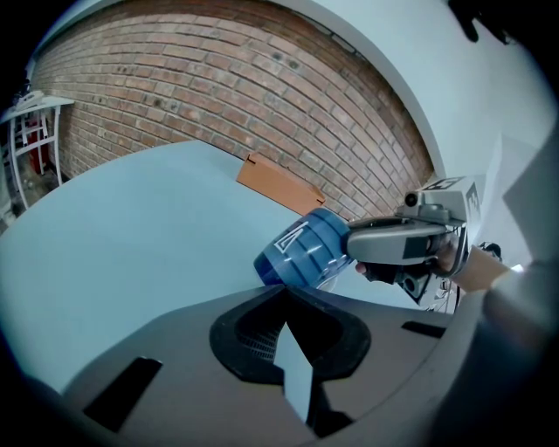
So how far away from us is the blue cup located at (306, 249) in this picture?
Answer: Its depth is about 101 millimetres.
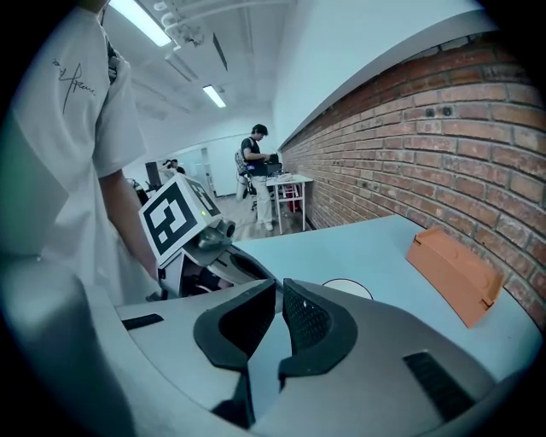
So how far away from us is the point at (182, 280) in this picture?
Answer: Its depth is about 100 millimetres.
